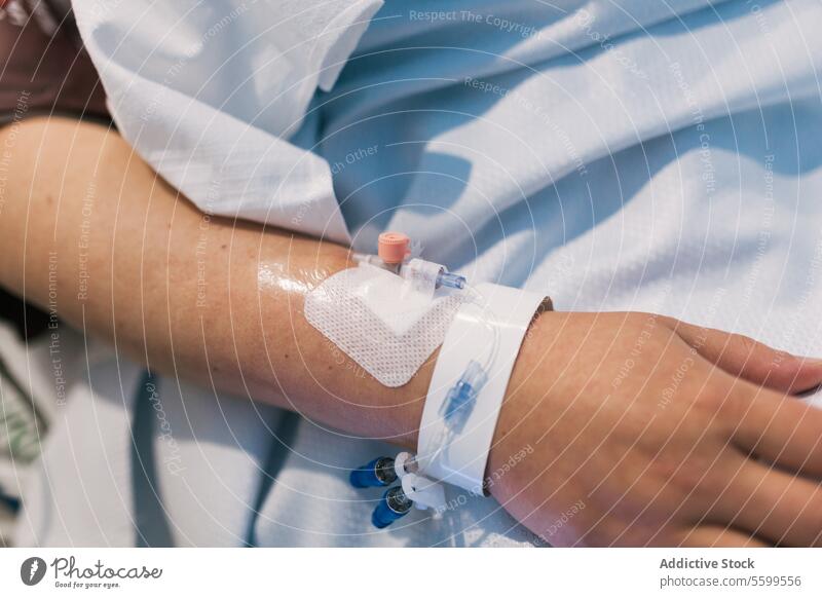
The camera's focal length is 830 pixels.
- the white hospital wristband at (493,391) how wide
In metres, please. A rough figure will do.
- It measures about 0.02 metres.
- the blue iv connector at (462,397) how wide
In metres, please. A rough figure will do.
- It measures about 0.01 metres.
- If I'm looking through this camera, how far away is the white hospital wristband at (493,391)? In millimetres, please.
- Approximately 251 millimetres.
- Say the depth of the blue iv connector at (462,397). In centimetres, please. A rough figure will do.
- 25 centimetres from the camera.
